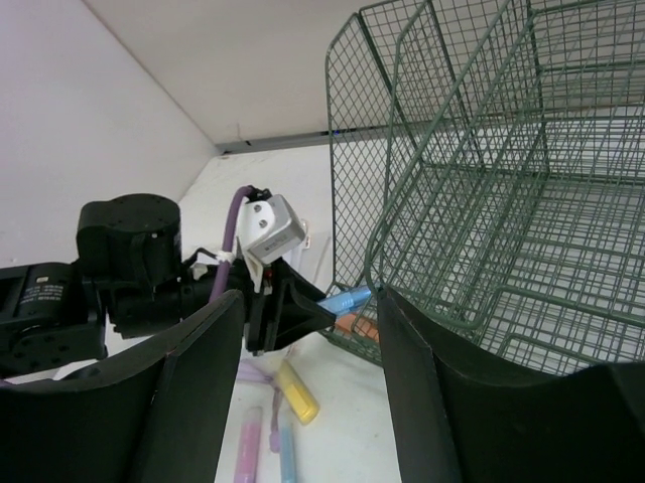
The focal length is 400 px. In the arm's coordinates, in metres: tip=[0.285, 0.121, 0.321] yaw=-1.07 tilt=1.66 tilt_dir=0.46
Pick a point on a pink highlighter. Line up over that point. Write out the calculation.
Pink highlighter: pixel (252, 425)
Spot straight below the gripper: below the picture
Error right in the picture ~ -0.240 m
Error up in the picture ~ 0.093 m
Picture right, in the arm's axes = (cos(yaw), sin(yaw)) = (cos(-1.07), sin(-1.07)) = (0.480, -0.877)
Picture up, in the arm's axes = (-sin(yaw), cos(yaw)) = (0.877, 0.480)
Move = error right * picture right + error up * picture up = -0.240 * (0.480, -0.877) + 0.093 * (0.877, 0.480) = (-0.034, 0.255) m
Goal = tip + move = (0.285, 0.121) + (-0.034, 0.255) = (0.251, 0.376) m
Distance to move = sqrt((-0.034)**2 + 0.255**2) = 0.257 m
Lined up to begin with (within 0.02 m)? 0.257 >= 0.02, so no
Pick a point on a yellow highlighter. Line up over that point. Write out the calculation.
Yellow highlighter: pixel (305, 407)
Spot straight below the gripper: below the picture
Error right in the picture ~ -0.162 m
Error up in the picture ~ 0.094 m
Picture right, in the arm's axes = (cos(yaw), sin(yaw)) = (cos(-1.07), sin(-1.07)) = (0.480, -0.877)
Picture up, in the arm's axes = (-sin(yaw), cos(yaw)) = (0.877, 0.480)
Move = error right * picture right + error up * picture up = -0.162 * (0.480, -0.877) + 0.094 * (0.877, 0.480) = (0.005, 0.187) m
Goal = tip + move = (0.285, 0.121) + (0.005, 0.187) = (0.290, 0.308) m
Distance to move = sqrt(0.005**2 + 0.187**2) = 0.187 m
Lined up to begin with (within 0.02 m)? 0.187 >= 0.02, so no
